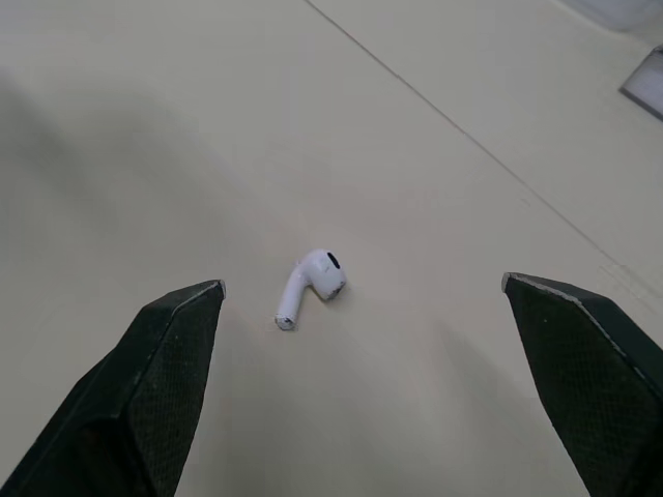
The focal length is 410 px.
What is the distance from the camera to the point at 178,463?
72 millimetres

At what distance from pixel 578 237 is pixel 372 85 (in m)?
0.135

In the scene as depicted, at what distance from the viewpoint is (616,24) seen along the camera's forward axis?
1.150 ft

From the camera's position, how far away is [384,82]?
233 millimetres

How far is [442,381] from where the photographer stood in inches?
5.08

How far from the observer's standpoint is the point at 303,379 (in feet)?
0.403

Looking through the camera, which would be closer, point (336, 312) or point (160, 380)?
point (160, 380)

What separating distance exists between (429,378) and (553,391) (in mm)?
54

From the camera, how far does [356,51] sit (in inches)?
9.66

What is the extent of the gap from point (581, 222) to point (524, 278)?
132mm

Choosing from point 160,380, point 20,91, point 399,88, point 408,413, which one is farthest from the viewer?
point 399,88

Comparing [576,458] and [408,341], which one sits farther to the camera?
[408,341]

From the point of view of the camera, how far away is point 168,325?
7.1cm

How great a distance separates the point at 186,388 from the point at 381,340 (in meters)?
0.076

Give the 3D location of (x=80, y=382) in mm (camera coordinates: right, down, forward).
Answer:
(-39, 20, 62)

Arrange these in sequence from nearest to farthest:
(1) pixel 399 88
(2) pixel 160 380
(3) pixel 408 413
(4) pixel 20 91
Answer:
(2) pixel 160 380 < (3) pixel 408 413 < (4) pixel 20 91 < (1) pixel 399 88

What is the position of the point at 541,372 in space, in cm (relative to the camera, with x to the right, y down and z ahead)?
(4.4, 2.6, 8.5)

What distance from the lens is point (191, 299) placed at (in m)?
0.083

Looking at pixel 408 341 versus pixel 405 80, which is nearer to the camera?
pixel 408 341

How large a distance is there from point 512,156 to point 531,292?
0.501ft

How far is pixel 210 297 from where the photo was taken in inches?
3.71

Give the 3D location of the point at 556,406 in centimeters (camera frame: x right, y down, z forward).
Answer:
(4.4, 3.1, 7.8)

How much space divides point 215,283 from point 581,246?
0.565 ft
